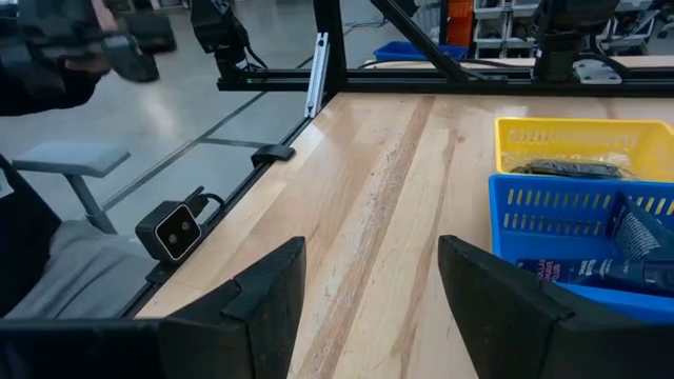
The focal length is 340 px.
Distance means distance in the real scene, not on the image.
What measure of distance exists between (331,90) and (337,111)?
0.264ft

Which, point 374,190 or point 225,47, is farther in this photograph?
point 225,47

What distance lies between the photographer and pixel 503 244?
0.979ft

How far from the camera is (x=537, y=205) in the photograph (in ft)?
0.96

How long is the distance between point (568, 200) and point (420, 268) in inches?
5.30

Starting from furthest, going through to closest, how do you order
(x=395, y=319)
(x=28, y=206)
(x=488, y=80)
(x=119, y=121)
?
1. (x=119, y=121)
2. (x=28, y=206)
3. (x=488, y=80)
4. (x=395, y=319)

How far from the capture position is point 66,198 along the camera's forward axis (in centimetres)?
162.7

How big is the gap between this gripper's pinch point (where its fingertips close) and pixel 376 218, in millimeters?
245

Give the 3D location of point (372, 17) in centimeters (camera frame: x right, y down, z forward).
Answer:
(42.9, -221.9, 431.7)

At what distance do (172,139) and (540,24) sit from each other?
2599 mm

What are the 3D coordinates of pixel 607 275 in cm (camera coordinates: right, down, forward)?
(17.3, 5.4, 21.6)

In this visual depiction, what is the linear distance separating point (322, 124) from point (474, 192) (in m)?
0.27

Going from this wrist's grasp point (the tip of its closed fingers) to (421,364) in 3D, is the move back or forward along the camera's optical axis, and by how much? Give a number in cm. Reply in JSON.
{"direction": "forward", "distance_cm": 12.0}

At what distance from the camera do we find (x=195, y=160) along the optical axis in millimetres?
2240

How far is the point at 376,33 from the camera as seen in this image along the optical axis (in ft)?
12.69

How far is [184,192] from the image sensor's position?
76.85 inches

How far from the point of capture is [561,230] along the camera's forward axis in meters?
0.30

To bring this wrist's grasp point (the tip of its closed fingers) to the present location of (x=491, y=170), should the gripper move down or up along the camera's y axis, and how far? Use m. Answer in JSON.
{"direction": "up", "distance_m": 0.043}

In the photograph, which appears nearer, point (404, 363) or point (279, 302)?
point (279, 302)

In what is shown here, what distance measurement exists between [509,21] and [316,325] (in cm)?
214.8

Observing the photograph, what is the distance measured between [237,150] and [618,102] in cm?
211.3

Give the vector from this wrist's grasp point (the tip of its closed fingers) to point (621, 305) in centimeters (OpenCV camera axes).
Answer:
(14.6, 4.5, 7.7)

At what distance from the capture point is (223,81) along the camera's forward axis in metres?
0.73

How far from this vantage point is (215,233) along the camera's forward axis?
366mm

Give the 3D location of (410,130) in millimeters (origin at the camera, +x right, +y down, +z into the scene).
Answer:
(104, -89, 494)

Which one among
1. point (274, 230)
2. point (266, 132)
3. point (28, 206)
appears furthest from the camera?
point (266, 132)

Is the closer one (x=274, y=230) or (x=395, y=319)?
(x=395, y=319)
